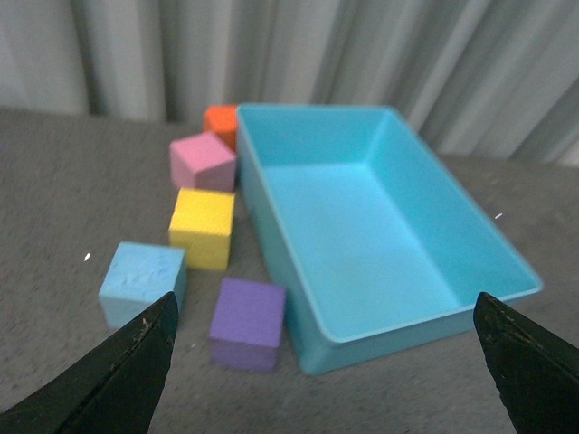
Would turning the camera left swing it away from or toward the turquoise bin at (x=383, y=252)?
away from
If I pad the canvas so the turquoise bin at (x=383, y=252) ends up centred, which side needs the extra padding, left or right?
right
